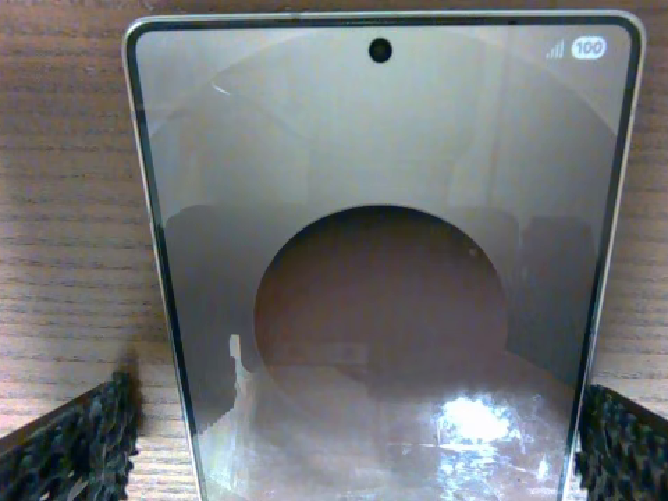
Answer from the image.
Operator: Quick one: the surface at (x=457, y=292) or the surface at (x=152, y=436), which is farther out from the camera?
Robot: The surface at (x=152, y=436)
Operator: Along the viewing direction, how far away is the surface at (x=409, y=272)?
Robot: 7.8 centimetres
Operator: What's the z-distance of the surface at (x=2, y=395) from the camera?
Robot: 10.2 centimetres
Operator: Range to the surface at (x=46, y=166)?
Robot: 8.6 centimetres
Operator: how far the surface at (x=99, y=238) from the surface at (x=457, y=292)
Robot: 6.8 centimetres
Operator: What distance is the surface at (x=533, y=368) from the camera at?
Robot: 8.2 centimetres
